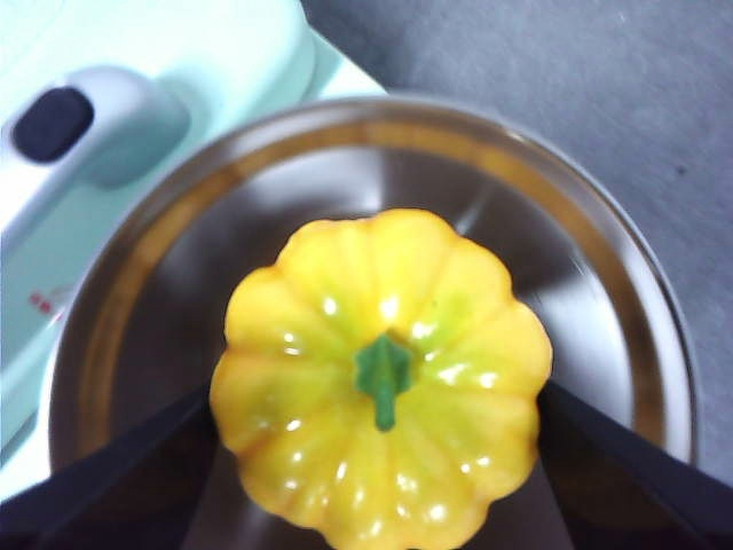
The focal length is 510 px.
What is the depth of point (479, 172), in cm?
14.0
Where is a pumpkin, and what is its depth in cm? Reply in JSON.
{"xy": [378, 377], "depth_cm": 10.3}
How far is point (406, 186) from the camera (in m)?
0.149
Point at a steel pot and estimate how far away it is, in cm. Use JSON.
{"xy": [641, 299], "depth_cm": 11.9}
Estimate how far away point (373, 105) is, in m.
0.132
